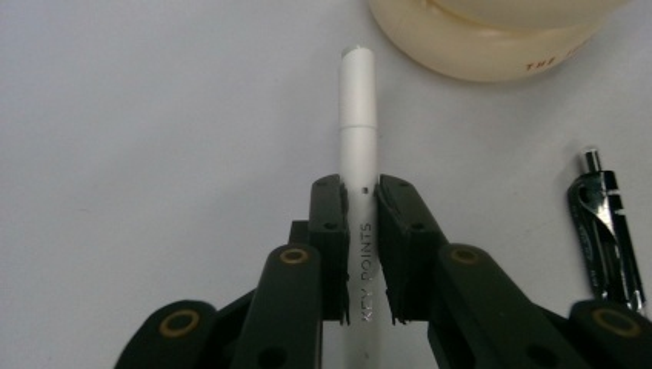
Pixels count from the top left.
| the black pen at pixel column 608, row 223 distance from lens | 0.125 m |
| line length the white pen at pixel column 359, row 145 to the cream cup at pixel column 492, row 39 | 0.068 m |
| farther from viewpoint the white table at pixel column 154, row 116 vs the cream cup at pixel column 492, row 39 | the white table |
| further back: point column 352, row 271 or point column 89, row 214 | point column 89, row 214 |
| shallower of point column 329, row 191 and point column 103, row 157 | point column 329, row 191 |
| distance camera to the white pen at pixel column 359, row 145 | 0.091 m |
